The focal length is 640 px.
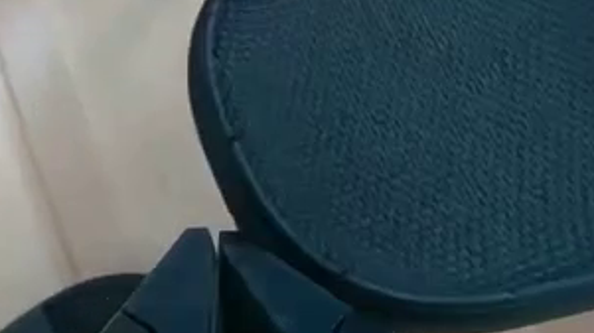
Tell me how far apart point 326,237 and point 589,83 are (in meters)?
0.051

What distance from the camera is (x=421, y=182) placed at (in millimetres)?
110

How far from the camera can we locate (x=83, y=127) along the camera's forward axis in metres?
0.300

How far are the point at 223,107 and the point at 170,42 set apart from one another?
211 millimetres

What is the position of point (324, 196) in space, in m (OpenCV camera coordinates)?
(0.004, 0.005, 0.107)

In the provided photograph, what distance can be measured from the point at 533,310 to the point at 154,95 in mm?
229

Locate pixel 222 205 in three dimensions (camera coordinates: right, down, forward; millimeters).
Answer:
(-34, 18, 289)

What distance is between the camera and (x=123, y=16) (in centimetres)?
31.3

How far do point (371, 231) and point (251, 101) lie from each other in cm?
2.9

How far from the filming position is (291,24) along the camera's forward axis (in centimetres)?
11.5

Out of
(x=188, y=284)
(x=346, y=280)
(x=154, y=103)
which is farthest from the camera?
(x=154, y=103)

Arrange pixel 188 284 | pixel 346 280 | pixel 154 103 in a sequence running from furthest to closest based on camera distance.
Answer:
pixel 154 103 > pixel 346 280 > pixel 188 284

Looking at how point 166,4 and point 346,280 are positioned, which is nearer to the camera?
point 346,280

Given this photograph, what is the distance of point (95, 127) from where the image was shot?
0.982ft

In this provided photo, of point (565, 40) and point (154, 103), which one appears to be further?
point (154, 103)

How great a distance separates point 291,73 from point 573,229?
50 mm

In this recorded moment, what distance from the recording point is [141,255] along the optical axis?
28.4 cm

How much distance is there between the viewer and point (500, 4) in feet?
0.396

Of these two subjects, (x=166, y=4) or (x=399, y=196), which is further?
(x=166, y=4)

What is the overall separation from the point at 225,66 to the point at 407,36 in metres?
0.032

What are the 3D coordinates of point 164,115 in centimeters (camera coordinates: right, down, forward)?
(-6.3, -2.4, 30.0)

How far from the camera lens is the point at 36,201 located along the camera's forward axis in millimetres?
291

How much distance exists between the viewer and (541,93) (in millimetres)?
116
